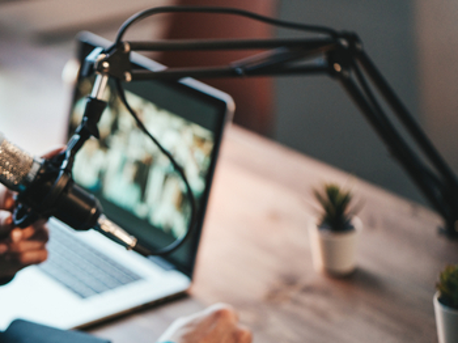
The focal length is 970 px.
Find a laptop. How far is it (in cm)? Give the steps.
Pixel: (123, 200)
Endpoints: (55, 326), (194, 80)
Size in pixels = √((194 − 55)² + (326 − 80)²) = 283 px
Real size ≈ 40.5 cm
Distance from the camera = focal length × real size ÷ size in pixels = 970 × 40.5 ÷ 283 = 138.8 cm
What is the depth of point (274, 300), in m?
1.34
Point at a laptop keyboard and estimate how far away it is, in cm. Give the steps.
Pixel: (83, 266)
Endpoints: (47, 248), (128, 283)
Size in pixels = √((128 − 47)² + (283 − 248)²) = 88 px
Real size ≈ 12.7 cm
Distance from the camera = focal length × real size ÷ size in pixels = 970 × 12.7 ÷ 88 = 140.0 cm
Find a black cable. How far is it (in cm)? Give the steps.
Pixel: (143, 127)
Endpoints: (153, 253), (221, 9)
Size in pixels = √((221 − 153)² + (253 − 9)²) = 253 px
Real size ≈ 30.0 cm
Distance from the camera = focal length × real size ÷ size in pixels = 970 × 30.0 ÷ 253 = 115.0 cm
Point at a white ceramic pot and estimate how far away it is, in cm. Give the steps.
Pixel: (334, 249)
Endpoints: (326, 272), (353, 217)
Size in pixels = √((353 − 326)² + (272 − 217)²) = 61 px
Real size ≈ 8.7 cm
Distance from the camera = focal length × real size ÷ size in pixels = 970 × 8.7 ÷ 61 = 138.3 cm
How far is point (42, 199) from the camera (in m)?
1.08
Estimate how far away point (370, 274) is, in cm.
139.7
